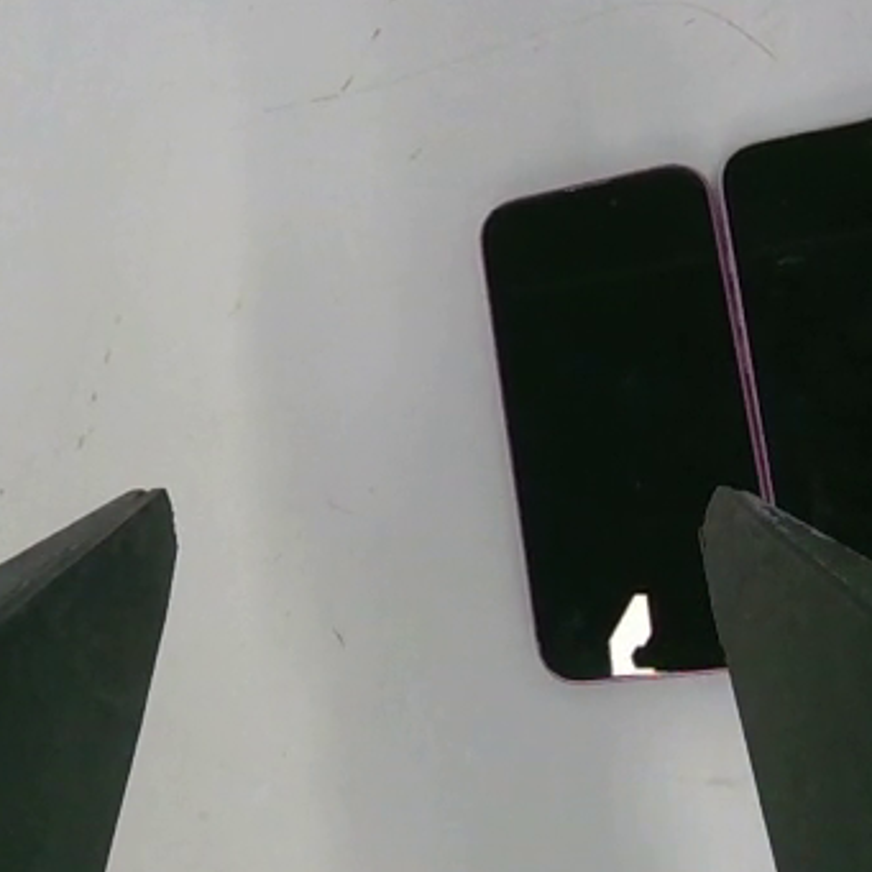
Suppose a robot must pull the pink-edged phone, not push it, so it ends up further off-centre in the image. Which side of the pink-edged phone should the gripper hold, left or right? right
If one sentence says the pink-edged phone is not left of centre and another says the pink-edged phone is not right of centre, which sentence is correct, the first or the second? the first
